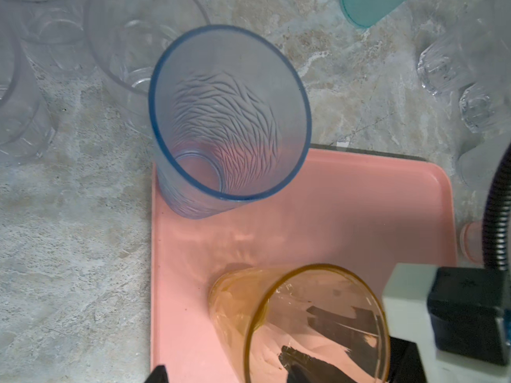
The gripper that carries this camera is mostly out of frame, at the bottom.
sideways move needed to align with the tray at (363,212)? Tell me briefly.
About 0.164m to the right, I think.
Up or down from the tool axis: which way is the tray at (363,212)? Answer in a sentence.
It's down.
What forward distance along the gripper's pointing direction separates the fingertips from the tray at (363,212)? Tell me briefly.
About 0.226m.
